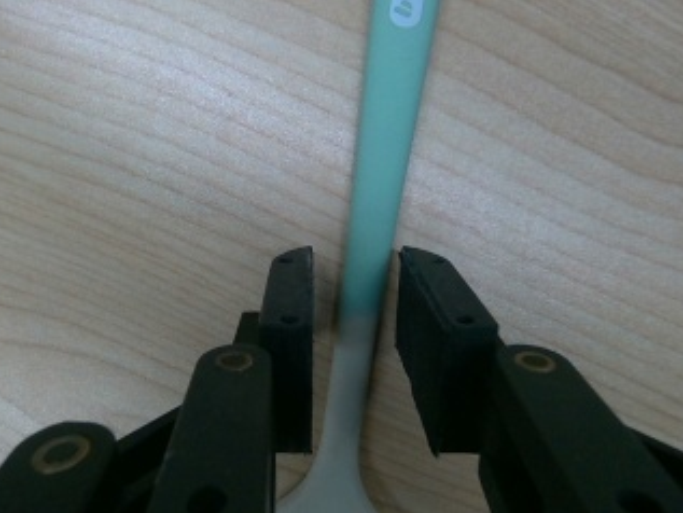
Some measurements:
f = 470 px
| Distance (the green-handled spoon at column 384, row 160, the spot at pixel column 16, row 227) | 91 mm |
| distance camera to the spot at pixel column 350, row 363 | 102 mm |
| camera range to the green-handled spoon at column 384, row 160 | 110 mm |
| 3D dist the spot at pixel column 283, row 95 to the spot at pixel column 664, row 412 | 124 mm |
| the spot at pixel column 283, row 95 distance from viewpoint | 112 mm |
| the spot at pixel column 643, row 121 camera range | 117 mm |
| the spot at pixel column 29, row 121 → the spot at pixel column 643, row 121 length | 149 mm |
